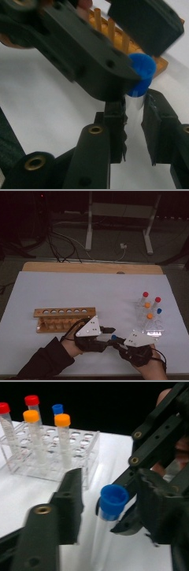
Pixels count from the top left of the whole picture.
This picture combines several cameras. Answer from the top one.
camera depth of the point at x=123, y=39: 8.8 inches
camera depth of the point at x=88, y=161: 2.2 inches
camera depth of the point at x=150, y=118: 3.3 inches
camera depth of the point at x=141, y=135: 8.1 inches
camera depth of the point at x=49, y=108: 9.3 inches
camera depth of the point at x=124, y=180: 7.0 inches
